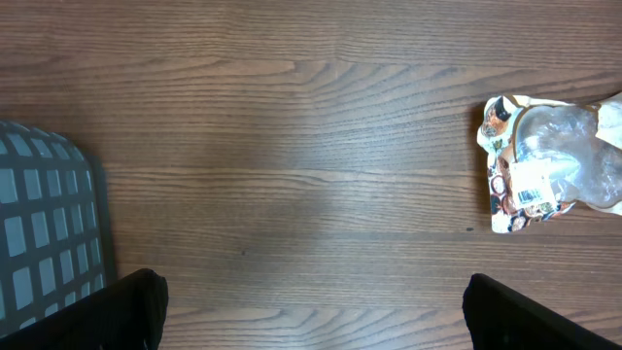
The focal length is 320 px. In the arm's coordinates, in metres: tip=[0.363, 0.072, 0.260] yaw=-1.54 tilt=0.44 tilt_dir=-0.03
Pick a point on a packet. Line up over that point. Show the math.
Packet: pixel (549, 140)
Spot straight below the gripper: (304, 202)
Gap right in the image ≈ 0.243 m
Gap up in the image ≈ 0.070 m
Image right, in the arm's axes = (cos(yaw), sin(yaw)) = (cos(-1.54), sin(-1.54)) = (0.031, -1.000)
Image up, in the arm's axes = (-sin(yaw), cos(yaw)) = (1.000, 0.031)
Move = gap right * image right + gap up * image up = 0.243 * (0.031, -1.000) + 0.070 * (1.000, 0.031) = (0.078, -0.241) m
New position = tip + move = (0.363, 0.072) + (0.078, -0.241) = (0.441, -0.169) m
Length of the move = sqrt(0.078^2 + (-0.241)^2) = 0.253 m
Lined up already (within 0.02 m)? 0.253 >= 0.02, so no
